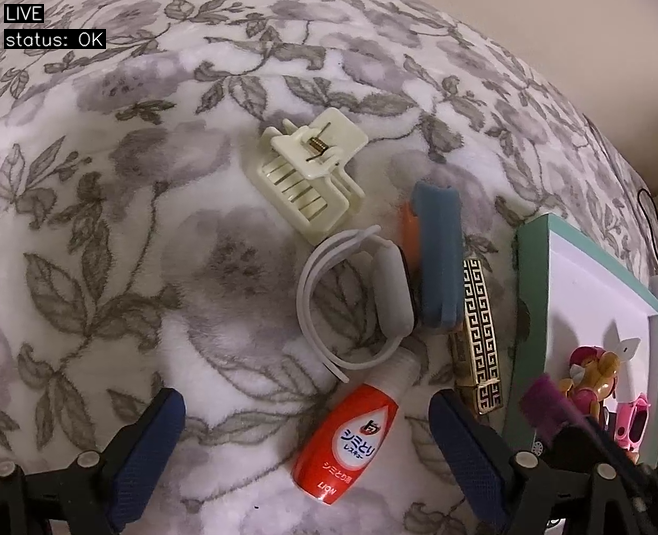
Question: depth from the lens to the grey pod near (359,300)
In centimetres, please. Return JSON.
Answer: {"result_cm": 14.8}

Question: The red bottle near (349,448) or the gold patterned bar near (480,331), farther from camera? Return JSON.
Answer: {"result": "gold patterned bar"}

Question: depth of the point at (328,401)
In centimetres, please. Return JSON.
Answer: {"result_cm": 13.2}

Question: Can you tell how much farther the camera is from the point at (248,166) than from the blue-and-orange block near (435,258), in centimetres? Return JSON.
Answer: {"result_cm": 2.9}

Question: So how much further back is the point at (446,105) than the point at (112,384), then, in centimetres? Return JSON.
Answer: {"result_cm": 9.6}

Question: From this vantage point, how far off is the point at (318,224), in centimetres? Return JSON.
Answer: {"result_cm": 13.9}

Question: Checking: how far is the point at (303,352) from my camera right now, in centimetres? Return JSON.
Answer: {"result_cm": 13.5}

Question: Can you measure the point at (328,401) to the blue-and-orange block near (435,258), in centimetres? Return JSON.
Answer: {"result_cm": 7.5}

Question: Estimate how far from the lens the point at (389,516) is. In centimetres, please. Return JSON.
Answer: {"result_cm": 12.2}

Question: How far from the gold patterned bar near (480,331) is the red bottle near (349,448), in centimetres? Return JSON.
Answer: {"result_cm": 8.5}

